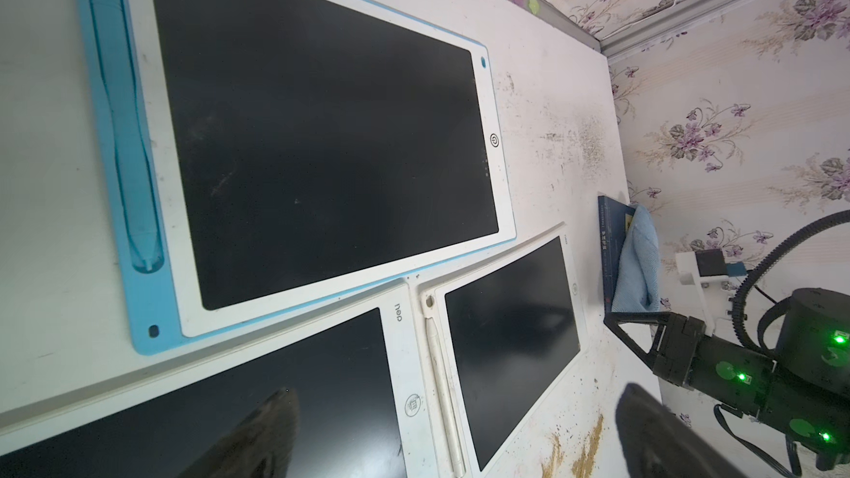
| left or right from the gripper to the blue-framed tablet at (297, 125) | Left |
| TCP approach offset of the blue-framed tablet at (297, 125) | 5 in |
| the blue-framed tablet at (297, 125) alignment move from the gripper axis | Left by 4 in / up by 2 in |
